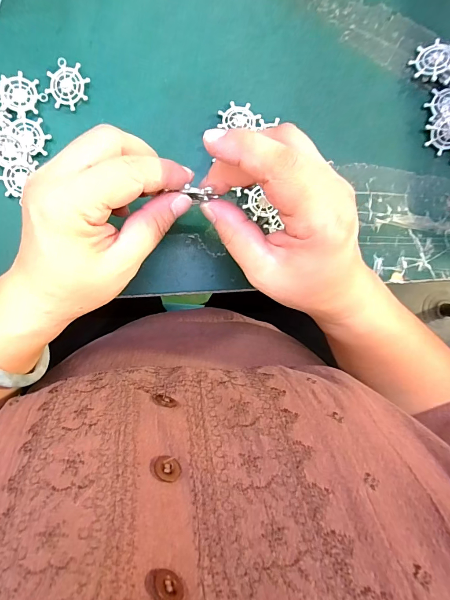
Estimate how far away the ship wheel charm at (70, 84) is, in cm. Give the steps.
Endpoints: (59, 57), (59, 108)
Real size ~ 3.8 cm
Size in pixels = 108 - 57 = 51 px
Focal length ~ 340 px
Depth = focal length * real size / size in pixels = 340 * 3.8 / 51 = 25.3 cm
